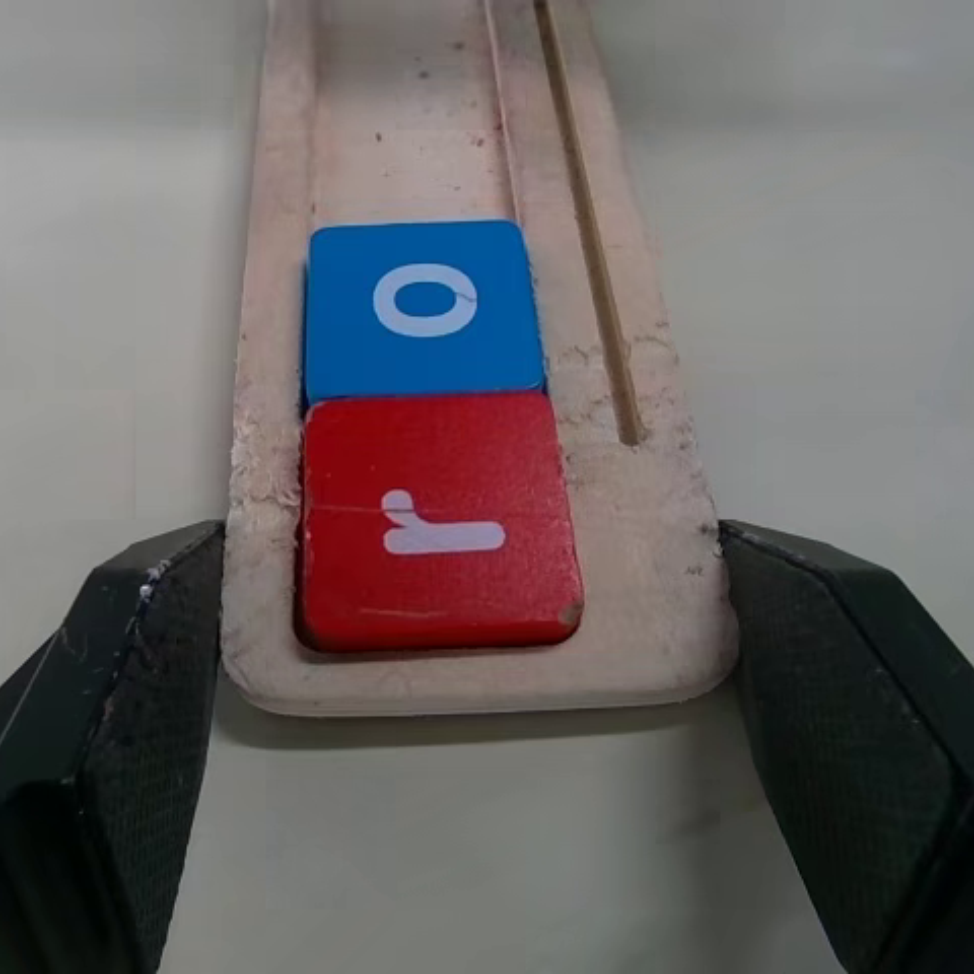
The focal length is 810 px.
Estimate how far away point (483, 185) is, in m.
0.126
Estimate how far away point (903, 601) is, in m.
0.073
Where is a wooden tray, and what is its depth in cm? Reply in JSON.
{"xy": [410, 110], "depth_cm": 13.4}
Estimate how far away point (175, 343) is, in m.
0.115
